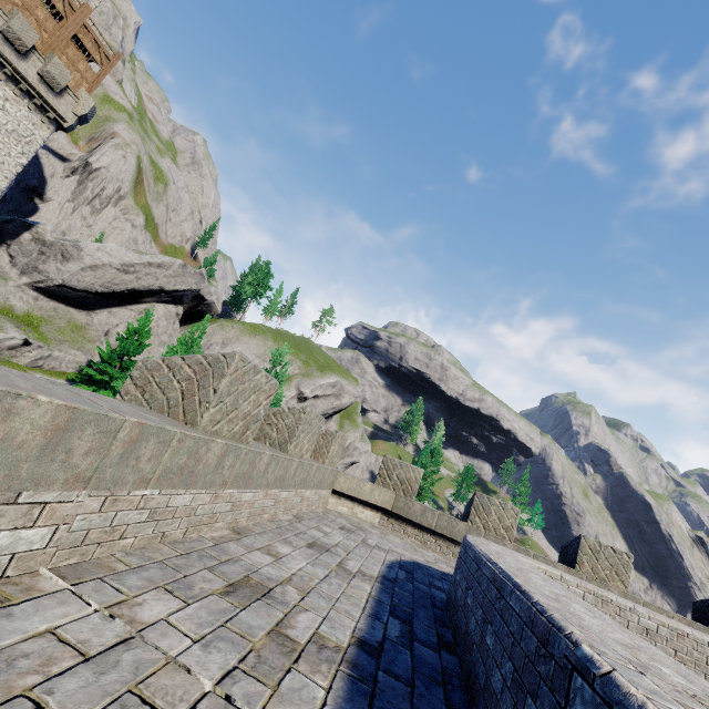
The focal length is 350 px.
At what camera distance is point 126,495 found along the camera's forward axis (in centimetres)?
281

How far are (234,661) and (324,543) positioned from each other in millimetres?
3951

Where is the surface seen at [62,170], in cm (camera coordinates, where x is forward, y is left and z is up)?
(4938, 4066, 2569)

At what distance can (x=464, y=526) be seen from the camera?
1034 centimetres

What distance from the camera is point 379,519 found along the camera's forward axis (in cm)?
1091

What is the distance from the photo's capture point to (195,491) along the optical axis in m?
3.68

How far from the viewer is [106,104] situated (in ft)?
192

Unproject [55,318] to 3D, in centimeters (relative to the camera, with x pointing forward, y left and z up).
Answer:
(3341, 2813, 339)

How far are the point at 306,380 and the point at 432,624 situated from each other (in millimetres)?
42706

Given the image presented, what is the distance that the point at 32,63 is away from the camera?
80.4 feet

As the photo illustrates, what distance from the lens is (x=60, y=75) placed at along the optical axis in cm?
2567

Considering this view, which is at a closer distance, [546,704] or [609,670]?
[609,670]

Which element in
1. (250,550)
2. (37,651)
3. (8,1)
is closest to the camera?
(37,651)

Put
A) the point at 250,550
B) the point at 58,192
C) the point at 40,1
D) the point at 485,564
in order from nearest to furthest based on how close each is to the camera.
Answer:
the point at 485,564 < the point at 250,550 < the point at 40,1 < the point at 58,192

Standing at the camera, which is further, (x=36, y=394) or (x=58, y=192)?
(x=58, y=192)

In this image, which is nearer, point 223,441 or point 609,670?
point 609,670

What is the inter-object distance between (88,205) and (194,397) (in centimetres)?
6226

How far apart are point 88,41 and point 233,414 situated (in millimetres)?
39339

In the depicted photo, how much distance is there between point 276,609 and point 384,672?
1.00m

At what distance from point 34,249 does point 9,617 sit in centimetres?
4341

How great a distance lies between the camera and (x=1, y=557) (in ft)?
6.73

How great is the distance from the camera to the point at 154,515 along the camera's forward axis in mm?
3193

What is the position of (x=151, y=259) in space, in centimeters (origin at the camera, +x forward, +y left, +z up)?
(3738, 2143, 999)
